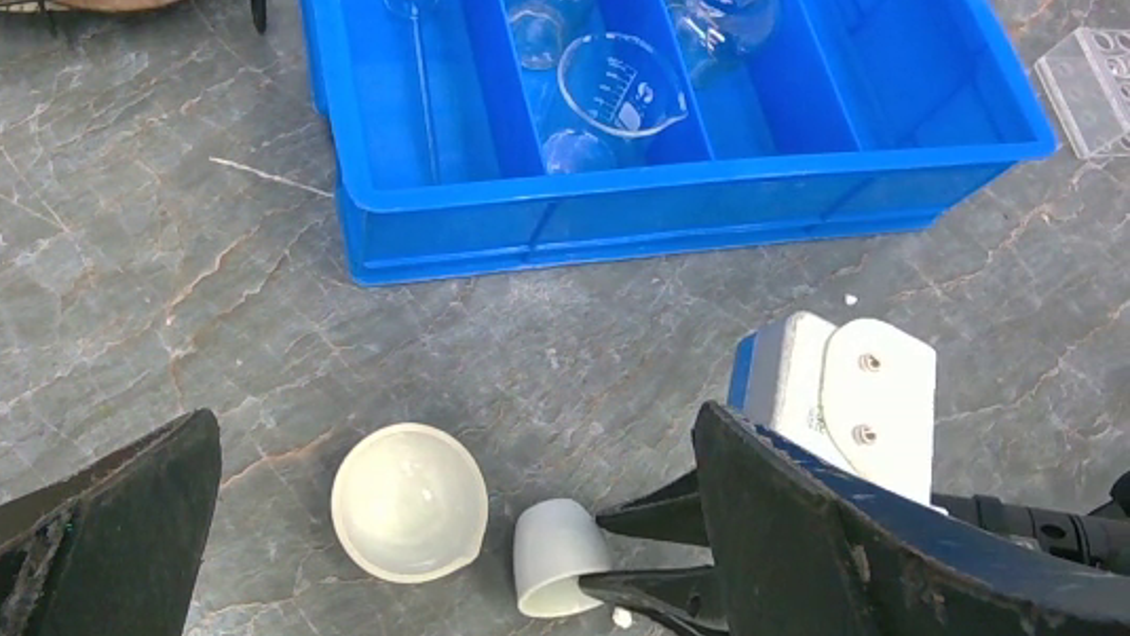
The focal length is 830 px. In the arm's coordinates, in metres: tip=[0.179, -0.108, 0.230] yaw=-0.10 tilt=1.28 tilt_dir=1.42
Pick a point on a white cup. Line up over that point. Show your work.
White cup: pixel (560, 541)
Where the gripper would land: (374, 559)
Offset right in the image ≈ 0.074 m
Offset up in the image ≈ 0.007 m
Image right, in the arm's axes = (cos(yaw), sin(yaw)) = (cos(-0.10), sin(-0.10)) = (0.995, -0.100)
Image up, in the arm's axes = (-sin(yaw), cos(yaw)) = (0.100, 0.995)
Move = offset right × image right + offset up × image up = 0.074 × (0.995, -0.100) + 0.007 × (0.100, 0.995) = (0.074, 0.000) m
Target = tip + move = (0.179, -0.108) + (0.074, 0.000) = (0.253, -0.108) m
Length of the move = √(0.074² + 0.000²) = 0.074 m
Lined up to begin with (within 0.02 m)? 0.074 ≥ 0.02, so no
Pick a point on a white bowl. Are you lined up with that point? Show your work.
White bowl: pixel (408, 491)
Where the gripper would land: (374, 559)
Offset right in the image ≈ 0.013 m
Offset up in the image ≈ 0.029 m
Image right, in the arm's axes = (cos(yaw), sin(yaw)) = (cos(-0.10), sin(-0.10)) = (0.995, -0.100)
Image up, in the arm's axes = (-sin(yaw), cos(yaw)) = (0.100, 0.995)
Move = offset right × image right + offset up × image up = 0.013 × (0.995, -0.100) + 0.029 × (0.100, 0.995) = (0.016, 0.028) m
Target = tip + move = (0.179, -0.108) + (0.016, 0.028) = (0.195, -0.080) m
Length of the move = √(0.016² + 0.028²) = 0.032 m
Lined up (within 0.02 m)? 0.032 ≥ 0.02, so no
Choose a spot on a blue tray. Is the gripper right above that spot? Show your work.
Blue tray: pixel (888, 100)
Where the gripper would land: (374, 559)
Offset right in the image ≈ 0.292 m
Offset up in the image ≈ 0.268 m
Image right, in the arm's axes = (cos(yaw), sin(yaw)) = (cos(-0.10), sin(-0.10)) = (0.995, -0.100)
Image up, in the arm's axes = (-sin(yaw), cos(yaw)) = (0.100, 0.995)
Move = offset right × image right + offset up × image up = 0.292 × (0.995, -0.100) + 0.268 × (0.100, 0.995) = (0.317, 0.237) m
Target = tip + move = (0.179, -0.108) + (0.317, 0.237) = (0.496, 0.129) m
Length of the move = √(0.317² + 0.237²) = 0.396 m
Lined up (within 0.02 m)? 0.396 ≥ 0.02, so no
